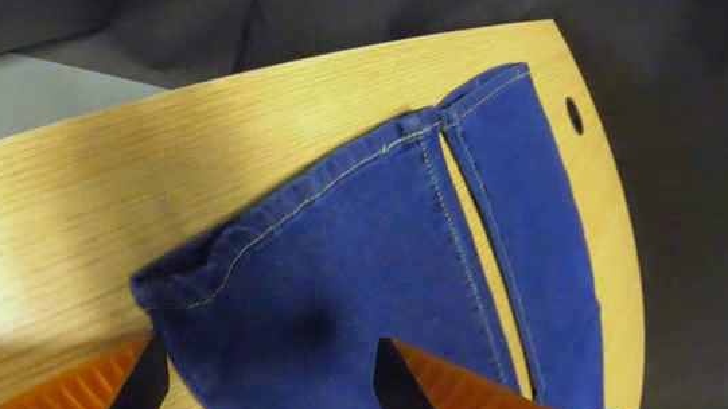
the surface at (482, 120) depth (from camera): 32 centimeters
the surface at (533, 178) depth (from camera): 37 centimeters
the surface at (335, 358) depth (from camera): 19 centimeters
the surface at (446, 298) depth (from camera): 25 centimeters
the surface at (6, 171) depth (from camera): 11 centimeters
the surface at (513, 265) depth (from camera): 32 centimeters
depth reading for the surface at (203, 58): 84 centimeters
